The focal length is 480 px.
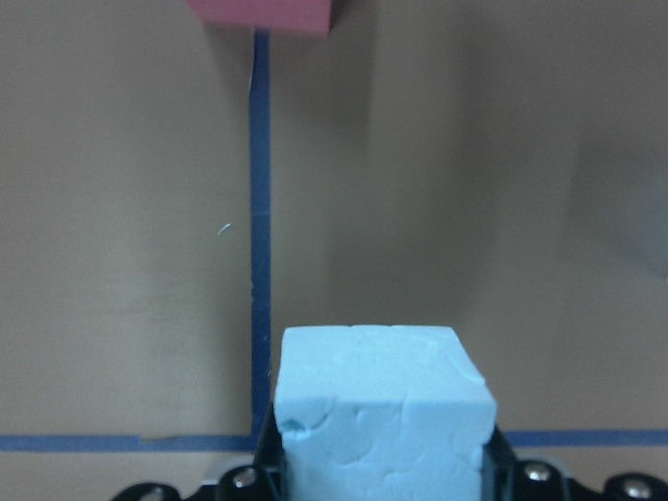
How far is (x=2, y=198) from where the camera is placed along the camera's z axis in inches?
10.47

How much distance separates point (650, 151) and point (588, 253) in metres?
0.067

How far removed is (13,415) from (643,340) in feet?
1.268

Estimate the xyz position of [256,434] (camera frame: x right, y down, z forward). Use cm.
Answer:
(-4.9, 11.1, 29.5)

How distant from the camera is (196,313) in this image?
0.282 meters

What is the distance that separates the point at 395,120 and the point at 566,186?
0.350 feet

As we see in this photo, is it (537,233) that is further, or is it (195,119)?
(537,233)

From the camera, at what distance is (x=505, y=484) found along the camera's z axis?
10.3cm

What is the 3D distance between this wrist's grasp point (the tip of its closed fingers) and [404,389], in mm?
36

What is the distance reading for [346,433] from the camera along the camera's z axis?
4.93 inches

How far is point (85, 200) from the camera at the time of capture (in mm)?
268

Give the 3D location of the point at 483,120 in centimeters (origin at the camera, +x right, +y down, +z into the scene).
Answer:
(8.2, -7.3, 26.9)

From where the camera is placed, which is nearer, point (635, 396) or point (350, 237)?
point (350, 237)

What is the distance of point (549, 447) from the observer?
30.9 centimetres

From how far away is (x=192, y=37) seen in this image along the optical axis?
0.826 feet

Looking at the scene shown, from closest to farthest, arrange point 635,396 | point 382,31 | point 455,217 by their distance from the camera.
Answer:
point 382,31 < point 455,217 < point 635,396

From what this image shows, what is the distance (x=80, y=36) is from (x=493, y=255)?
25.5 centimetres

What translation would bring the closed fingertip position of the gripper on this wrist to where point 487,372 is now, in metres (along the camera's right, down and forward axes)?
(0.081, 0.016, 0.138)

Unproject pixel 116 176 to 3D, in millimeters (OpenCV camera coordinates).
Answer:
(-121, -42, 266)

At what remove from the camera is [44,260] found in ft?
0.896

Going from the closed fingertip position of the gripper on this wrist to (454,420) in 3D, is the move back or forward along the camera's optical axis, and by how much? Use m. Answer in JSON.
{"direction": "back", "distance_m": 0.034}

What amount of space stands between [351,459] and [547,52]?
242mm

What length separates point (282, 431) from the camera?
126 millimetres

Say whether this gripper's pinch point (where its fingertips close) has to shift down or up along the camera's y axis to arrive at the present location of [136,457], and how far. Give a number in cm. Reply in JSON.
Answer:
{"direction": "down", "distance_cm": 6.8}

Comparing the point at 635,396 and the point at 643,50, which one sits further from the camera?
the point at 635,396

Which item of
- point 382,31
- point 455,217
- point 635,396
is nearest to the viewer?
point 382,31

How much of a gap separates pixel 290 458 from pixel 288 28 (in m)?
0.215
